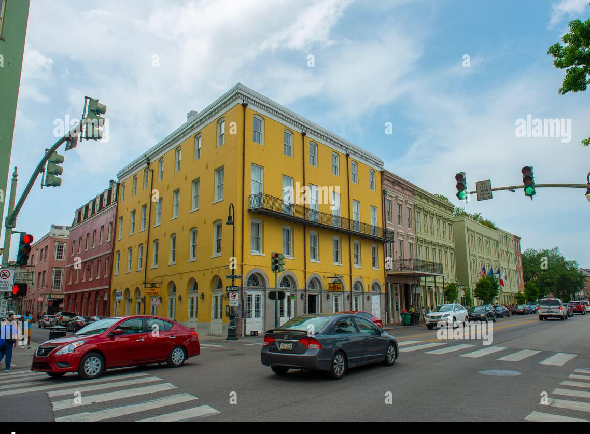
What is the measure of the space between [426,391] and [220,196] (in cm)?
2214

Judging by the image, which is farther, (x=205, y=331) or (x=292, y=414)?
(x=205, y=331)

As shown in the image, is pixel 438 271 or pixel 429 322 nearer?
pixel 429 322

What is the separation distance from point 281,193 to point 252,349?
14.5m

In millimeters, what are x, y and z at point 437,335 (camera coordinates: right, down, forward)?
(7172, 5925, 21035)

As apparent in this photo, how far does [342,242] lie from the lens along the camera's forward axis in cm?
3402

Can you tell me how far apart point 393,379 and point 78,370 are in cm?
721

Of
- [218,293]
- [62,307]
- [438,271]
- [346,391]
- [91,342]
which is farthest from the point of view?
[62,307]

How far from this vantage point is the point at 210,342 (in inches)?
830

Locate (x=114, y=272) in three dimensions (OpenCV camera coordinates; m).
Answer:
(-17.34, 5.33, 41.59)

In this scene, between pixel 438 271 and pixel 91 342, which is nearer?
pixel 91 342

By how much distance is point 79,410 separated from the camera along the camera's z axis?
6.90 metres

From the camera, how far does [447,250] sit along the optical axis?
5134cm

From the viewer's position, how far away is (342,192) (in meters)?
35.0

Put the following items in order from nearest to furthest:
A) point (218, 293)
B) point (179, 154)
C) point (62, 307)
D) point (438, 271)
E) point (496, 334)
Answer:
point (496, 334) < point (218, 293) < point (179, 154) < point (438, 271) < point (62, 307)

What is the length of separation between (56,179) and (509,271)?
78.7 meters

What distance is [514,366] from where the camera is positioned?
11101 mm

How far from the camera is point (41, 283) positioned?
64.3 metres

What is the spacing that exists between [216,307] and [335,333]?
18.1 metres

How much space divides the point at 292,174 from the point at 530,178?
1933 centimetres

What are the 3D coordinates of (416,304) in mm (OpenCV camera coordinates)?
(12286, 8870, 42611)

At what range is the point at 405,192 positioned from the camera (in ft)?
145

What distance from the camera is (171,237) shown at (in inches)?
1292
